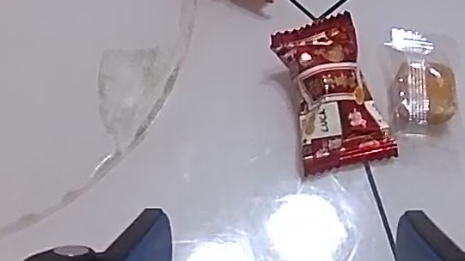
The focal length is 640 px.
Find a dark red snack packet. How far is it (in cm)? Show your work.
Position in the image: (337, 114)
Opposite edges: (315, 21), (351, 164)
Span in the image = sqrt((351 - 315)^2 + (164 - 21)^2) = 147 px
Real span ≈ 5.3 cm
Distance from the camera = focal length * real span / span in the image = 640 * 5.3 / 147 = 23.1 cm
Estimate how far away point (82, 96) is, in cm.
22.6
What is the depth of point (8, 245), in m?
0.195
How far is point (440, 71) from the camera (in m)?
0.230
